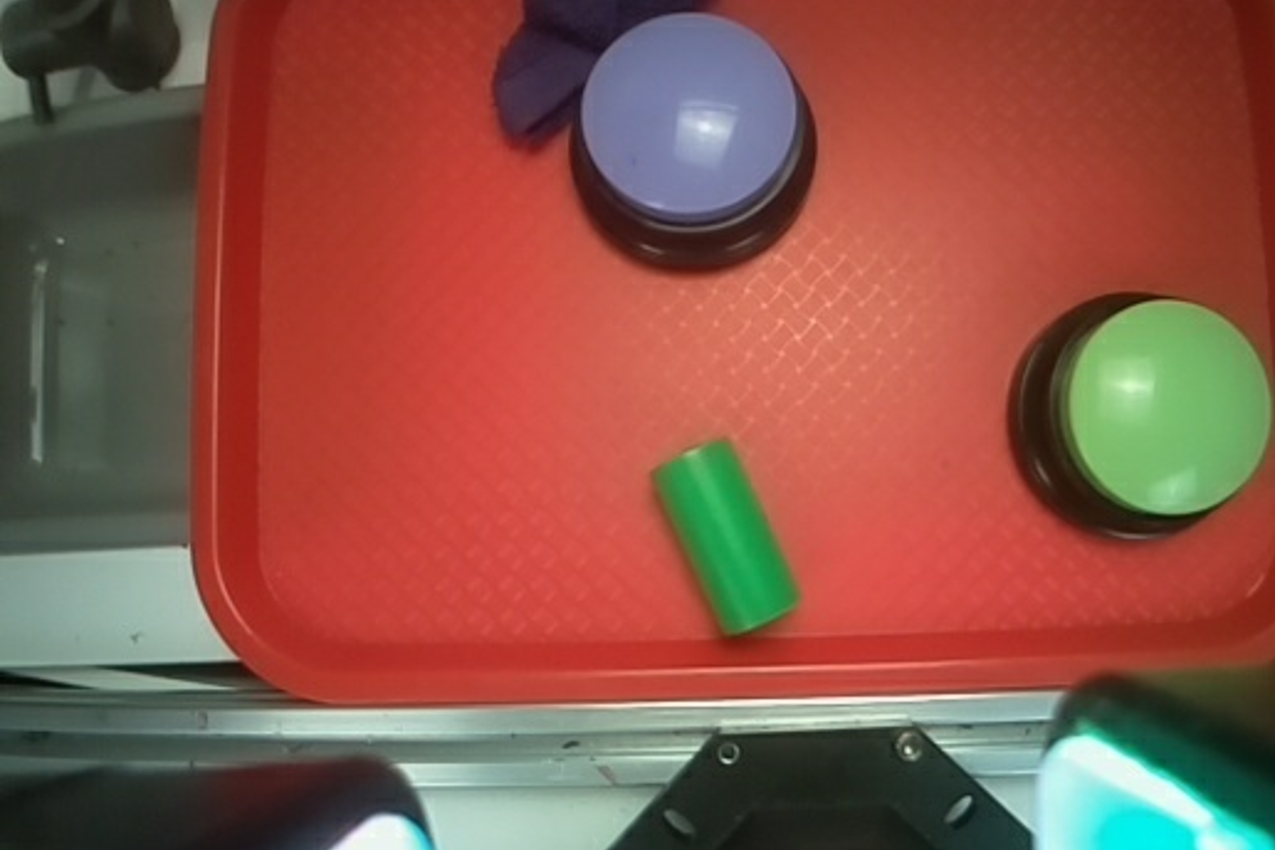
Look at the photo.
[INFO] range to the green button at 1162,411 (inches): 10.4
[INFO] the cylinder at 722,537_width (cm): 3.0
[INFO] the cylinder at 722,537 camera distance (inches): 10.6
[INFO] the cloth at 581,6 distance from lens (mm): 276
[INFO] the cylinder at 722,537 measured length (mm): 63
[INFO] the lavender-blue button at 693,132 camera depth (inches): 10.1
